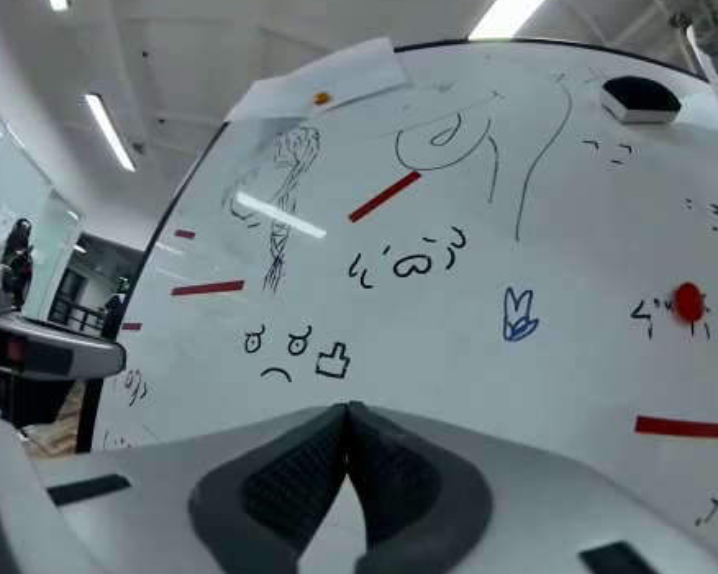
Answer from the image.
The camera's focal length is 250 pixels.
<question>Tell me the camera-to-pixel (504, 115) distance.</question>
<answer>Approx. 22.2cm</answer>
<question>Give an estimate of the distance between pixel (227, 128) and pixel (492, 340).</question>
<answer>Approx. 60.9cm</answer>
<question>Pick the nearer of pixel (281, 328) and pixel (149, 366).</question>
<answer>Pixel (281, 328)</answer>
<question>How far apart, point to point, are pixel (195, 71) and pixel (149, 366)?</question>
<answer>Approx. 342.5cm</answer>
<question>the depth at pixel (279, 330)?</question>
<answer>Approx. 20.0cm</answer>
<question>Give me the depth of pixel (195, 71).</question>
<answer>Approx. 191.9cm</answer>
